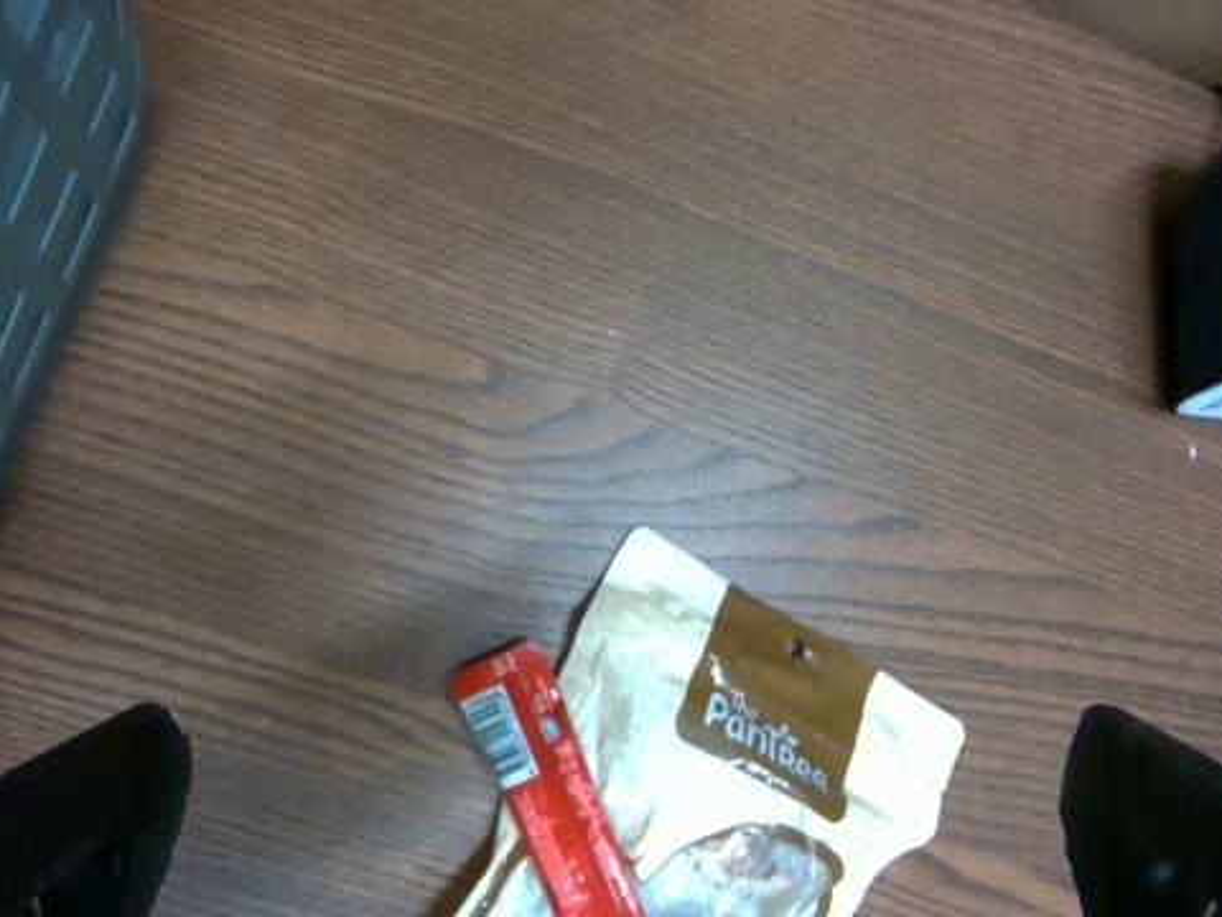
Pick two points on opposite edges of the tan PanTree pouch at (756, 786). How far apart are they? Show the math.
Actual span ~ 13.8 cm
Endpoints: (563, 669), (885, 864)
Span in pixels = sqrt((885 - 563)**2 + (864 - 669)**2) = 376 px
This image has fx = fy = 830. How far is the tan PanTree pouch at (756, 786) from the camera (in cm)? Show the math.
Depth = focal length * actual span / span in pixels = 830 * 13.8 / 376 = 30.5 cm
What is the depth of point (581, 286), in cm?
32.2
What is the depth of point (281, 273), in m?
0.299
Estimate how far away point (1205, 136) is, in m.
0.395
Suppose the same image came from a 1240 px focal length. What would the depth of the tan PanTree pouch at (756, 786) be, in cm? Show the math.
Depth = focal length * actual span / span in pixels = 1240 * 13.8 / 376 = 45.5 cm
